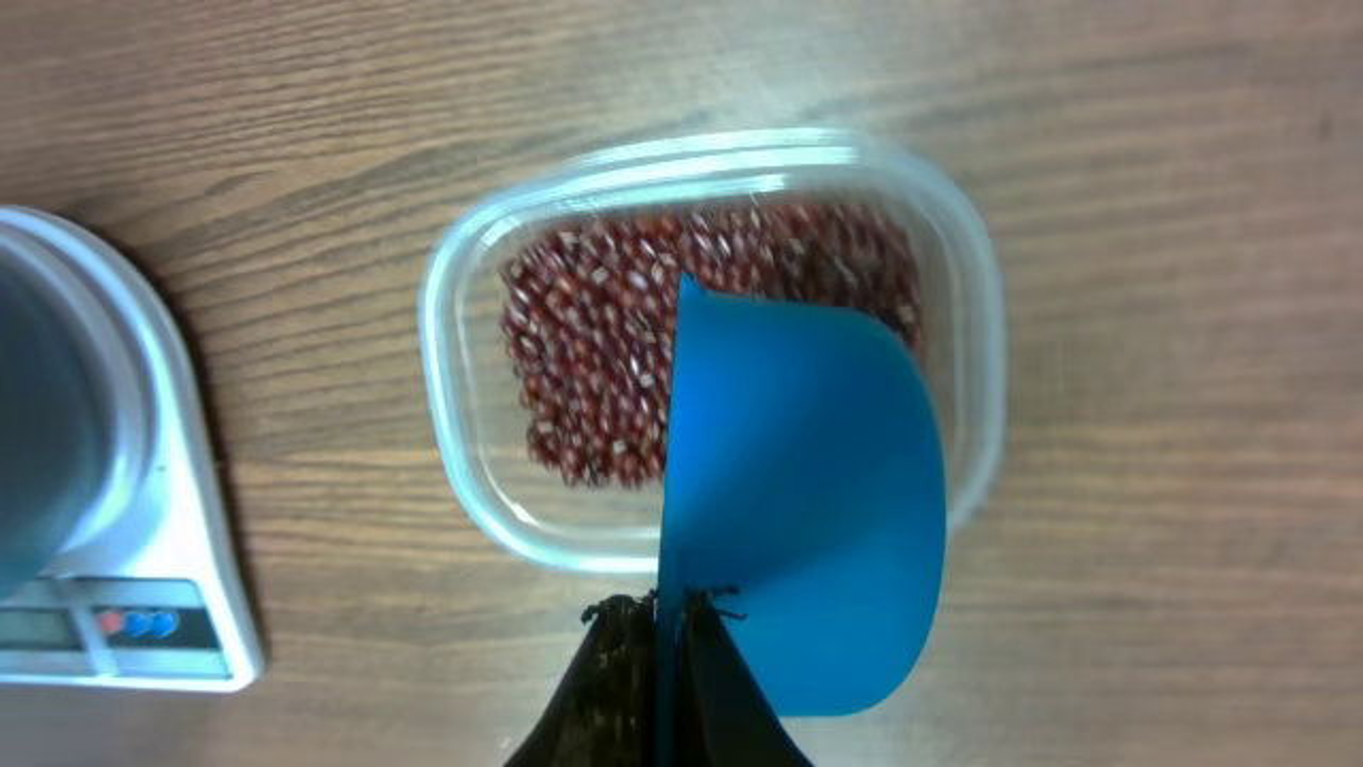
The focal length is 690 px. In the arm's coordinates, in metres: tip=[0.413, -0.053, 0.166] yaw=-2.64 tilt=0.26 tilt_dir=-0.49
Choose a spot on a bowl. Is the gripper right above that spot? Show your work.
Bowl: at (576, 544)
Where the gripper would land: (744, 379)
Offset right in the picture ≈ -0.046 m
Offset up in the picture ≈ -0.039 m
Picture right, in the arm's axes = (cos(yaw), sin(yaw)) = (cos(-2.64), sin(-2.64)) = (-0.877, -0.481)
Picture up, in the arm's axes = (-sin(yaw), cos(yaw)) = (0.481, -0.877)
Move = offset right · picture right + offset up · picture up = -0.046 · (-0.877, -0.481) + (-0.039) · (0.481, -0.877) = (0.022, 0.056) m
Goal = tip + move = (0.413, -0.053) + (0.022, 0.056) = (0.435, 0.003) m
Length of the move = √(0.022² + 0.056²) = 0.060 m
Lined up (within 0.02 m)? 0.060 ≥ 0.02, so no
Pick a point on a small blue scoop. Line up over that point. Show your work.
Small blue scoop: at (801, 482)
Where the gripper would land: (744, 379)
Offset right in the picture ≈ 0.017 m
Offset up in the picture ≈ 0.018 m (as if seen from straight overhead; perspective puts the point's pixel below the landing spot)
Picture right, in the arm's axes = (cos(yaw), sin(yaw)) = (cos(-2.64), sin(-2.64)) = (-0.877, -0.481)
Picture up, in the arm's axes = (-sin(yaw), cos(yaw)) = (0.481, -0.877)
Move = offset right · picture right + offset up · picture up = 0.017 · (-0.877, -0.481) + 0.018 · (0.481, -0.877) = (-0.006, -0.024) m
Goal = tip + move = (0.413, -0.053) + (-0.006, -0.024) = (0.407, -0.077) m
Length of the move = √((-0.006)² + (-0.024)²) = 0.025 m
Lined up to begin with (within 0.02 m)? 0.025 ≥ 0.02, so no
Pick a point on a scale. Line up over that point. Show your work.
Scale: at (130, 616)
Where the gripper would land: (744, 379)
Offset right in the picture ≈ -0.276 m
Offset up in the picture ≈ -0.118 m
Picture right, in the arm's axes = (cos(yaw), sin(yaw)) = (cos(-2.64), sin(-2.64)) = (-0.877, -0.481)
Picture up, in the arm's axes = (-sin(yaw), cos(yaw)) = (0.481, -0.877)
Move = offset right · picture right + offset up · picture up = -0.276 · (-0.877, -0.481) + (-0.118) · (0.481, -0.877) = (0.185, 0.236) m
Goal = tip + move = (0.413, -0.053) + (0.185, 0.236) = (0.598, 0.183) m
Length of the move = √(0.185² + 0.236²) = 0.300 m
Lined up to begin with (within 0.02 m)? 0.300 ≥ 0.02, so no
